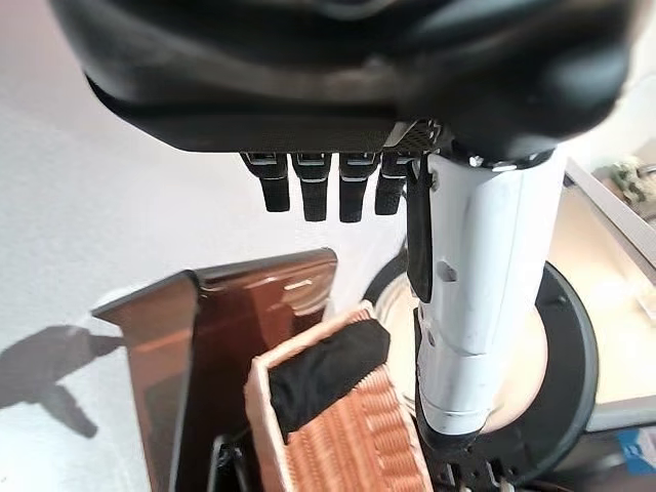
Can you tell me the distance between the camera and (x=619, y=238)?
73.2 cm

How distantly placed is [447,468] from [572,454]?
0.595ft

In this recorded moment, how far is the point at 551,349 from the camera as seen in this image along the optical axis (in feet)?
1.53

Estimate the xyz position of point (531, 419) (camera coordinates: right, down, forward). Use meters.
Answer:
(0.266, 0.247, 0.458)

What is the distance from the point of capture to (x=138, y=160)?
67.3cm

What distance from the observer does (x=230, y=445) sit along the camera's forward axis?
13.49 inches

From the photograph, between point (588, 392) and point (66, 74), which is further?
point (66, 74)

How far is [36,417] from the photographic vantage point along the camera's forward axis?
1.400 ft

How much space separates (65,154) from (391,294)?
0.61m

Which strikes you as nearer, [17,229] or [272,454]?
[272,454]

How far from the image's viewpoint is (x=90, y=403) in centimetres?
47.4

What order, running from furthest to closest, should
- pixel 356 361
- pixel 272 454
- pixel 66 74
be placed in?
pixel 66 74 → pixel 356 361 → pixel 272 454

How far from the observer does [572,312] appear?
0.46 metres

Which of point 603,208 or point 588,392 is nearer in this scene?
point 588,392

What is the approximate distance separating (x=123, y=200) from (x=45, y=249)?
0.15m

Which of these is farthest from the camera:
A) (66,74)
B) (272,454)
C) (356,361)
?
(66,74)

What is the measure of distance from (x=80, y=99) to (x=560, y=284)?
2.910ft

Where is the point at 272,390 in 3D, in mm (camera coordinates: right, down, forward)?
(-61, 137, 305)

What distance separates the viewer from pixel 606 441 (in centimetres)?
42.9

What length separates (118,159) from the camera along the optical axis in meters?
0.64

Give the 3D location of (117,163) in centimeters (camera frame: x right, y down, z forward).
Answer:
(-42.4, -14.8, 63.7)

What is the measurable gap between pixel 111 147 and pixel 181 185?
0.14 m

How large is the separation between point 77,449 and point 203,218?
44.4 cm
